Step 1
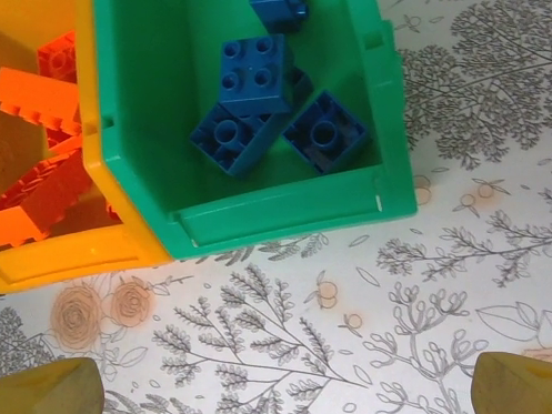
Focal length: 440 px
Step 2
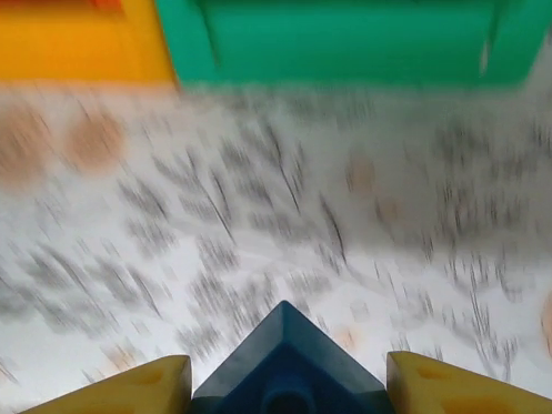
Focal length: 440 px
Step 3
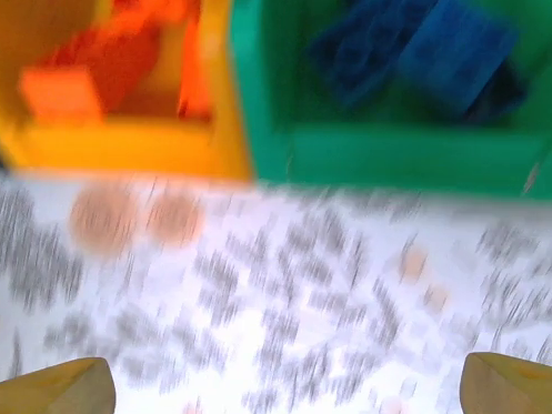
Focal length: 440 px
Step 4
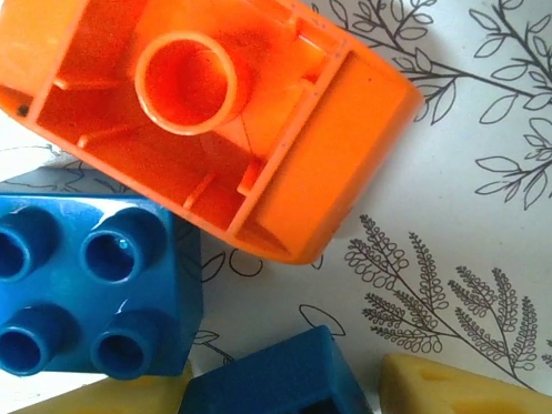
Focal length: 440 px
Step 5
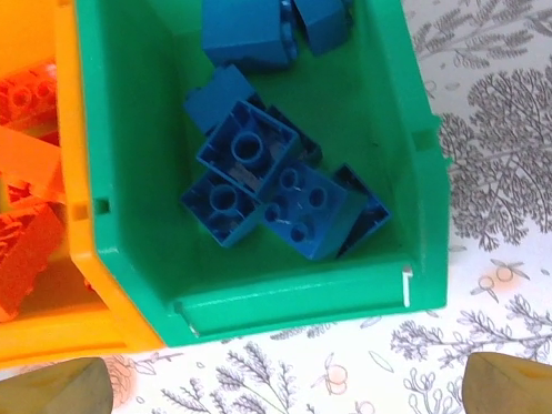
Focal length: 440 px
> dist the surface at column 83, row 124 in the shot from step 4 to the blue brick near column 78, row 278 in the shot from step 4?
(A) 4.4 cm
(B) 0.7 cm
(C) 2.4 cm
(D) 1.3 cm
C
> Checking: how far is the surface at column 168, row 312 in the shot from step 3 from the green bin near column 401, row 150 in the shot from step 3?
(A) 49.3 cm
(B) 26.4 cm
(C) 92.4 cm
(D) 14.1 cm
D
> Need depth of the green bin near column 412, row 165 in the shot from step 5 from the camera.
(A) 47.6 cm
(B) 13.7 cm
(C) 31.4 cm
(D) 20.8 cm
B
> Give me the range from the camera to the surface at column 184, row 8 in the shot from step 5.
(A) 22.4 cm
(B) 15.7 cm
A
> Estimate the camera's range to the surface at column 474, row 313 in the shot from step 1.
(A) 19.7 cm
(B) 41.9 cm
A
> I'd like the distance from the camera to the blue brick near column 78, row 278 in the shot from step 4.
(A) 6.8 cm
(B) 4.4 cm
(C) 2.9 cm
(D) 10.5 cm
A
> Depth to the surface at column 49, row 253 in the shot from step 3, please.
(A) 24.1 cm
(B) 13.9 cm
A
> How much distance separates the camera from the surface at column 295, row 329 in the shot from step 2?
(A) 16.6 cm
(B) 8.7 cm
B
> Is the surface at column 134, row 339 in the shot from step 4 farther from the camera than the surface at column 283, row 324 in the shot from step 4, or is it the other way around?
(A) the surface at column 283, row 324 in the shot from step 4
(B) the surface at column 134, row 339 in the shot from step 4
A
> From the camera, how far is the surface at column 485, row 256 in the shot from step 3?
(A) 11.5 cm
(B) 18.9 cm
B
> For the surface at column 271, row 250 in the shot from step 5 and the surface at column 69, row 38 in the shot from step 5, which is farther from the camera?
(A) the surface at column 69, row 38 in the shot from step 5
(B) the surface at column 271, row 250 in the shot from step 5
B
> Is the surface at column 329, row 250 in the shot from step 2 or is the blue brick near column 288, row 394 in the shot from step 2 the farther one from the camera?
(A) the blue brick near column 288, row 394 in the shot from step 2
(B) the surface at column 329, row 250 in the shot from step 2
B
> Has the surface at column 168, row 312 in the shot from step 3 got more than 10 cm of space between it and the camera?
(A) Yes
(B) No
A
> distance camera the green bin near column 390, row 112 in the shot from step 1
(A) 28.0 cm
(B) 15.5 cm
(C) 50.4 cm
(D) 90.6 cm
B
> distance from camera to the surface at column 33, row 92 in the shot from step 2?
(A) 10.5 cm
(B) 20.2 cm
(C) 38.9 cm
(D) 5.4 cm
B
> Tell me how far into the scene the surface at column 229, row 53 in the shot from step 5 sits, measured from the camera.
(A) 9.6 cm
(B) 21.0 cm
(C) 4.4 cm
B
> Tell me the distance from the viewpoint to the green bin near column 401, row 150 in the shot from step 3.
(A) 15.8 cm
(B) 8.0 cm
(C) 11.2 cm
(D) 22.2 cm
A
